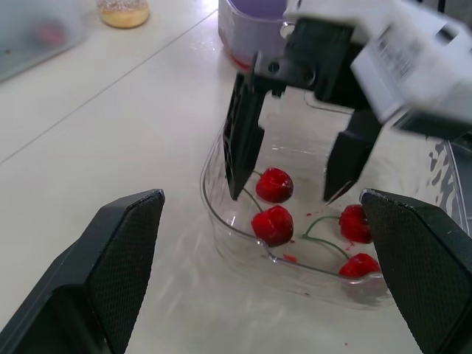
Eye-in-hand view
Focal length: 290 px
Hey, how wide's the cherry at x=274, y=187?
~2.8cm
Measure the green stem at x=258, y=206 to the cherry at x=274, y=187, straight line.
~2.4cm
